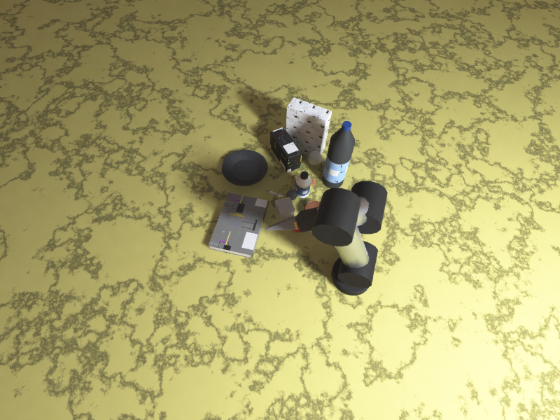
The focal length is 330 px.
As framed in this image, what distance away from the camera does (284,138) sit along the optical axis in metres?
1.35

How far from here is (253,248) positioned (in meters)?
1.17

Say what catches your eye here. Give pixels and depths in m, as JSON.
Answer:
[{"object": "box", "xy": [307, 125], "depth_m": 1.301}, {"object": "book", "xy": [239, 225], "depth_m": 1.216}, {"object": "block", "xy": [284, 208], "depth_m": 1.221}]

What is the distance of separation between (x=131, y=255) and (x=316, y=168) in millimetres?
787

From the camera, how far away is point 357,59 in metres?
1.78

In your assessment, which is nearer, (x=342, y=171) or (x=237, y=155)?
(x=342, y=171)

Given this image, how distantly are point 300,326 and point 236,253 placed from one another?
330 mm

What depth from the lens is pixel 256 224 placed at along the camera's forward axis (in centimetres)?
122.0

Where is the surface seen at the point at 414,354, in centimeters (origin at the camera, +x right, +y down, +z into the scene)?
(41.4, 44.6, 102.7)

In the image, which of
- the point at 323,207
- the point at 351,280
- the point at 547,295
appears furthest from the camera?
the point at 547,295

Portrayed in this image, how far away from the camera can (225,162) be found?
137.8 cm

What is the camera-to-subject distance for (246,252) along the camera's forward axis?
1.16 meters

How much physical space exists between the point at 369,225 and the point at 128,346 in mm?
815

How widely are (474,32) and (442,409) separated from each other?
199.2cm

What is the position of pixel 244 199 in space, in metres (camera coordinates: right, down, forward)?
(-0.136, -0.042, 1.276)

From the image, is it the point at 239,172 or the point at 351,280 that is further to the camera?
the point at 239,172

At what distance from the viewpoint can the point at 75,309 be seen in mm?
1077

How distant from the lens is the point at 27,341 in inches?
40.33
